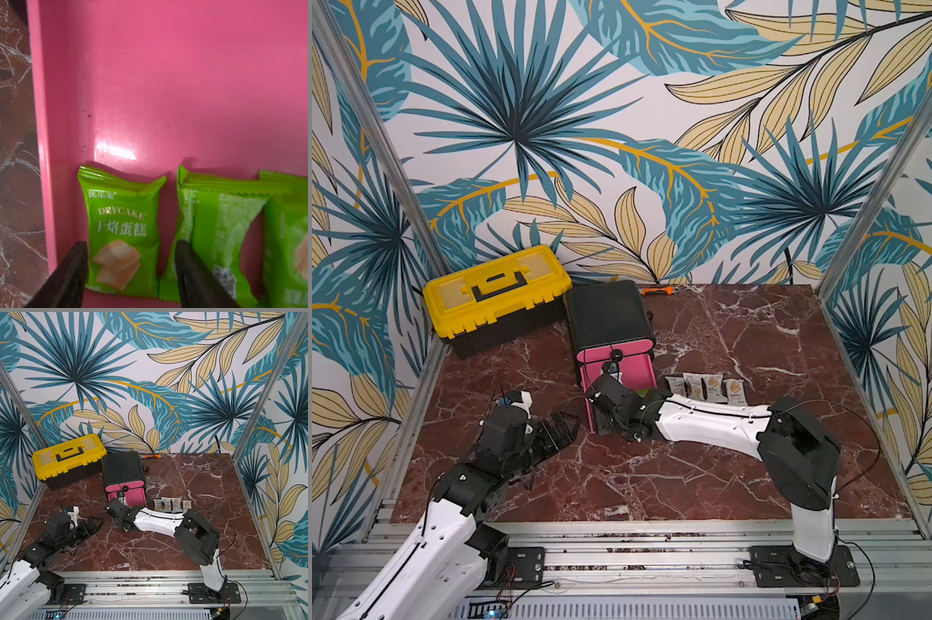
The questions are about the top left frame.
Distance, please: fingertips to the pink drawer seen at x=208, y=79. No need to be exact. The pink drawer seen at x=208, y=79 sits 0.10 meters from the gripper's fingertips.
